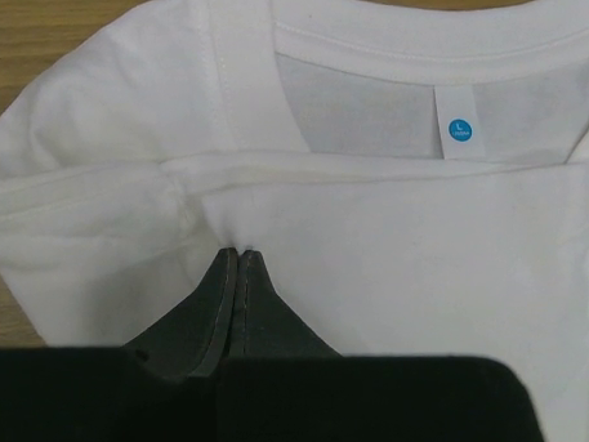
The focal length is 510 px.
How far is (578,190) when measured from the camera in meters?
0.188

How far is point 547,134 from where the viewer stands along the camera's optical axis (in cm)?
19.3

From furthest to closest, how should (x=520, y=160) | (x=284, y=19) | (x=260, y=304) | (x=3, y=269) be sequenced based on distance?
(x=520, y=160) → (x=284, y=19) → (x=3, y=269) → (x=260, y=304)

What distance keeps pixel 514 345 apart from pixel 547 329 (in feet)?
0.045

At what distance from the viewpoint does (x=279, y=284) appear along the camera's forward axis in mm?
163

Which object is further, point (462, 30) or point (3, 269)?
point (462, 30)

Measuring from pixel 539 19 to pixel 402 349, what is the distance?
0.447 ft

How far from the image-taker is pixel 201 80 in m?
0.160

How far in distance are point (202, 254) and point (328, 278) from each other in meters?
0.041

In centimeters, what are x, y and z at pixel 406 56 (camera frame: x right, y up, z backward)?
(4.0, 5.9, -18.1)

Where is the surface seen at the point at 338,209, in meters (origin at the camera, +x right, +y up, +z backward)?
(0.014, 0.004, -0.168)

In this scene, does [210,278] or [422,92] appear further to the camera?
[422,92]

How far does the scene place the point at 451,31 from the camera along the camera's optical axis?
0.610 feet

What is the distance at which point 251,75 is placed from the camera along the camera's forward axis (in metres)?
0.164

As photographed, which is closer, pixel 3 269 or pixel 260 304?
pixel 260 304

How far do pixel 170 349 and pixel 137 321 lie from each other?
83 mm

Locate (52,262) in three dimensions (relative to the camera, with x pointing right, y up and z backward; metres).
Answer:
(-0.072, -0.012, -0.146)

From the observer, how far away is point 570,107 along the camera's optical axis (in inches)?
7.71

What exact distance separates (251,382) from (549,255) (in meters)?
0.177

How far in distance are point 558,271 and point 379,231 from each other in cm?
6.8

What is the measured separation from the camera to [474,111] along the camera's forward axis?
0.614 ft

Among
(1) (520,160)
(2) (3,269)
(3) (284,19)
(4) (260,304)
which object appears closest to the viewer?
(4) (260,304)

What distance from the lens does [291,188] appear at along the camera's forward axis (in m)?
0.165
